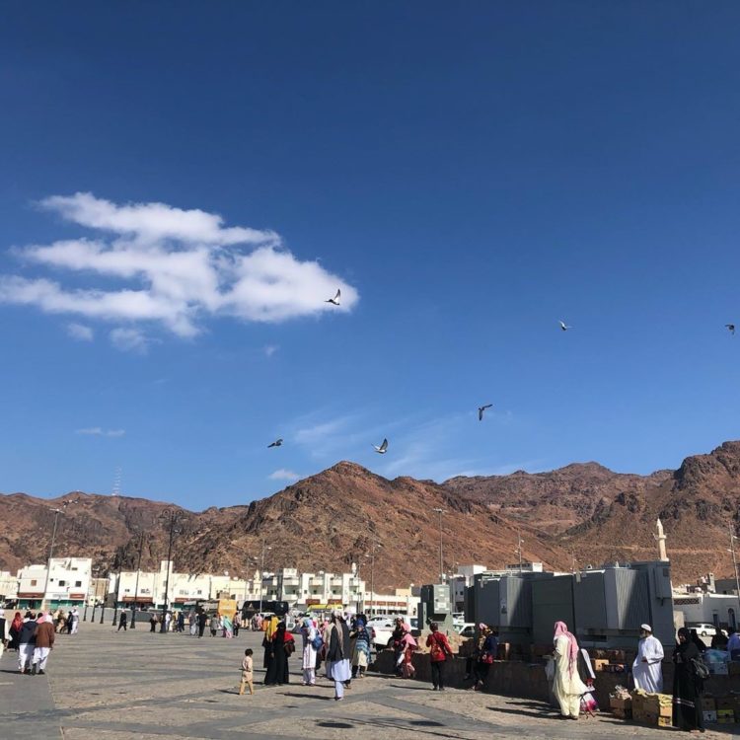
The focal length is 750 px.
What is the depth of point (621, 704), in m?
12.57
